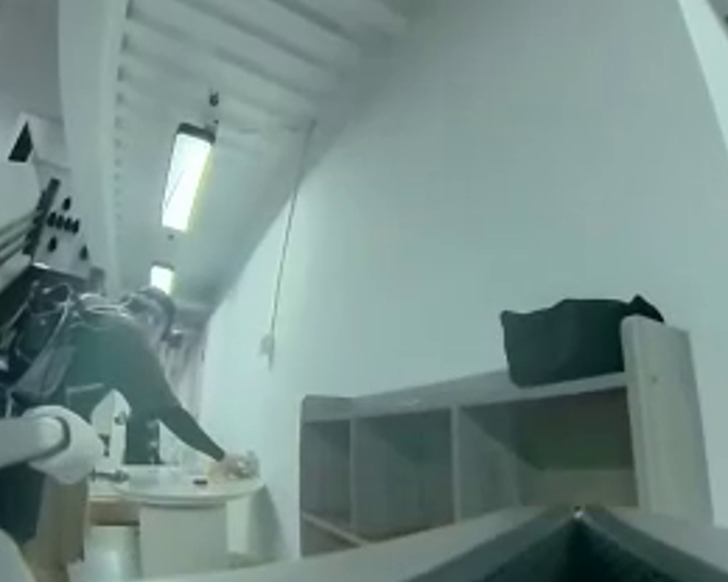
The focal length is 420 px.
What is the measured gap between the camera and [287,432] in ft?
5.330

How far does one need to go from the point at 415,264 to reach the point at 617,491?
2.119 feet

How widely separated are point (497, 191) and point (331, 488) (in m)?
0.776

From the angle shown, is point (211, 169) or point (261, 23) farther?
point (211, 169)

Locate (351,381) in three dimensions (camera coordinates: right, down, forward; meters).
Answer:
(-0.038, 0.232, 1.140)

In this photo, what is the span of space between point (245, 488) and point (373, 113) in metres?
1.397

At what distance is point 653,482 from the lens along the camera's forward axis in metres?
0.268

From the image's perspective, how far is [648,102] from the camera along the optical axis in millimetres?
463

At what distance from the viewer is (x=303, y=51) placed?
1.995 m

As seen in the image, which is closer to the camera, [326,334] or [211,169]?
[326,334]

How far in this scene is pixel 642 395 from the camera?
29.1 cm

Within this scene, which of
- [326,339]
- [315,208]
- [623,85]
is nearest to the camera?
[623,85]

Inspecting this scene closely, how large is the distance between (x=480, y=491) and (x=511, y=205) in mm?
461

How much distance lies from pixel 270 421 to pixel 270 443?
9.0 centimetres

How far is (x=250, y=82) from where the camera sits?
221.5 cm

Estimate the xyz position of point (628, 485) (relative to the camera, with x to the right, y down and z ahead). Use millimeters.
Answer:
(281, 235, 391)

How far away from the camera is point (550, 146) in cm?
63.0

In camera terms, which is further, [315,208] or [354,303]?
[315,208]

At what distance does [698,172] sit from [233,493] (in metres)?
1.560

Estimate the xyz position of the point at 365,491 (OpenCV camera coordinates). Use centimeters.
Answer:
(-1.7, 35.0, 74.9)

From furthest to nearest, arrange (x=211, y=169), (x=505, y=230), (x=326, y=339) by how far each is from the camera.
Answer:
1. (x=211, y=169)
2. (x=326, y=339)
3. (x=505, y=230)

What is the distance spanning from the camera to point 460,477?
48.7 centimetres

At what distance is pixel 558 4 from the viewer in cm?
71.6
